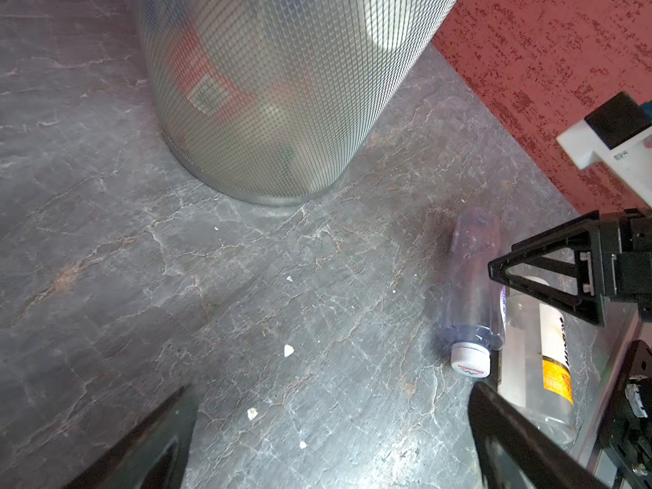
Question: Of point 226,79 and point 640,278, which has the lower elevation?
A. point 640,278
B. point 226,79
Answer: B.

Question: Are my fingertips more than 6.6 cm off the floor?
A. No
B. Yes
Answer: B.

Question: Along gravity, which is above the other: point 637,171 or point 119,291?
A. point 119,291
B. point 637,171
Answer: B.

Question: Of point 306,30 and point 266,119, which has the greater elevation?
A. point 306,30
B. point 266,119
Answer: A.

